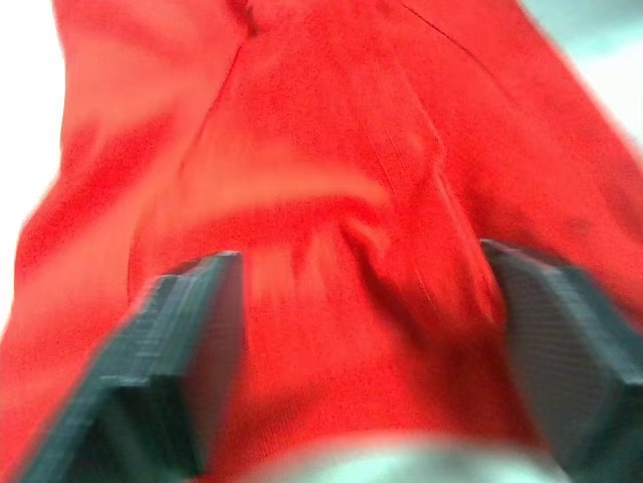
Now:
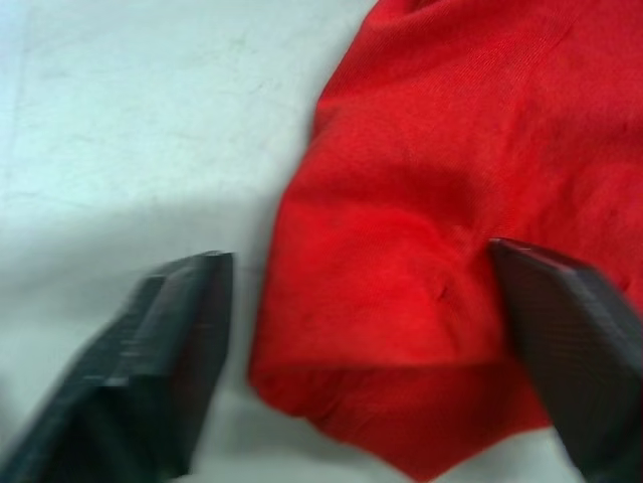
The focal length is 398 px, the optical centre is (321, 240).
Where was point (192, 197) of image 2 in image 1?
out of view
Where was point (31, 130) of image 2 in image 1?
out of view
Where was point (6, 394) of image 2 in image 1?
out of view
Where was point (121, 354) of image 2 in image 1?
on the gripper
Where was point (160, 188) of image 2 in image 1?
out of view
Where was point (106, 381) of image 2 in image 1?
on the gripper
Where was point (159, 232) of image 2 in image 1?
out of view
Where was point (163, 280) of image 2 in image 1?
on the gripper
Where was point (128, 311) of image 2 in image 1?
on the gripper
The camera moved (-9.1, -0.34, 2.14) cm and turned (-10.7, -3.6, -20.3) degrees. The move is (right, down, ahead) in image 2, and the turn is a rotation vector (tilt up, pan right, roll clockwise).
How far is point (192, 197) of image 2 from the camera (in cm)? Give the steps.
In image 1: out of view, so can't triangulate
Depth by eye ≈ 10.5 cm
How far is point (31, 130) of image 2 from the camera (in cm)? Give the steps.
In image 1: out of view, so can't triangulate
Depth by eye ≈ 11.6 cm
